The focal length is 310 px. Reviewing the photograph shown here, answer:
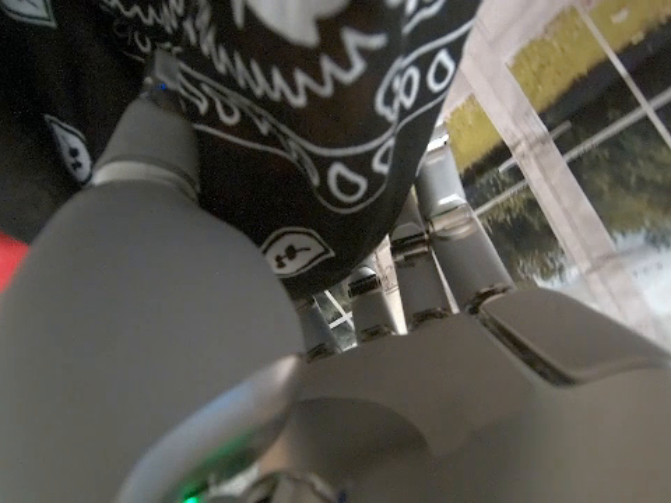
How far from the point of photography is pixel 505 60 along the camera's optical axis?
0.371 metres

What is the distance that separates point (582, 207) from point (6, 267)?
588mm

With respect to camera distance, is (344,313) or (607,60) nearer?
(607,60)

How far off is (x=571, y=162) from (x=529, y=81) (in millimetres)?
97

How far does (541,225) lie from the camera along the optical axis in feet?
1.250

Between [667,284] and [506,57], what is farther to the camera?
[506,57]

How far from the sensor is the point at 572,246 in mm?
363

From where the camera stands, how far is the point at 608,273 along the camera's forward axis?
342mm

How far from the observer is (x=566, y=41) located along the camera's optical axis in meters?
0.331

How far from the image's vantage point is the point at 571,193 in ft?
1.168

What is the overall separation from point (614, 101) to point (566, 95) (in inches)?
1.66

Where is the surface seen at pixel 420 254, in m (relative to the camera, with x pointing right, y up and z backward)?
(0.032, -0.001, -0.119)

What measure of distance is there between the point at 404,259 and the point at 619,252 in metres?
0.349

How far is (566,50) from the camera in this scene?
333mm

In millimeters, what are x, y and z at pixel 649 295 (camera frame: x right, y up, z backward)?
(327, -43, -325)

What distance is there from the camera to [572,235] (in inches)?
14.22

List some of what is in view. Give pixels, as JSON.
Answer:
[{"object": "bandana", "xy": [299, 97]}]

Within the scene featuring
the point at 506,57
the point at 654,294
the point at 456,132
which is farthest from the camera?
the point at 456,132
